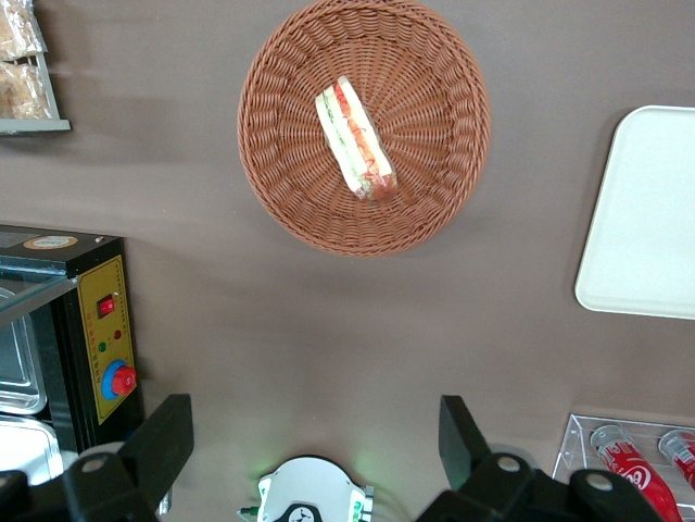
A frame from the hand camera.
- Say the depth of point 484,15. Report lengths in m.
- Maybe 0.480 m.
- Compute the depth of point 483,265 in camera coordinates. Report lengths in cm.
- Looks like 57.9 cm.
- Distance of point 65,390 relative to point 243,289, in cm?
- Straight line: 26.2 cm.
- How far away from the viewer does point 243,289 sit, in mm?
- It's roughly 627 mm from the lens.
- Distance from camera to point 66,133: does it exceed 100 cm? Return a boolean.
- False
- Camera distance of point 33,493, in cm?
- I'd say 10.1 cm.
